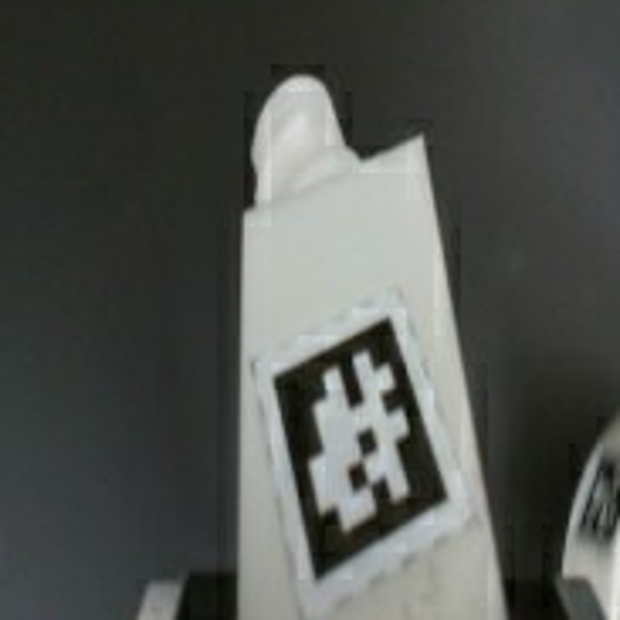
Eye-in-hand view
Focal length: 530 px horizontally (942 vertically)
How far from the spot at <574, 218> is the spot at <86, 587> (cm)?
20.6
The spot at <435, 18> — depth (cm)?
22.2
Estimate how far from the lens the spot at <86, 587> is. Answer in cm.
19.4
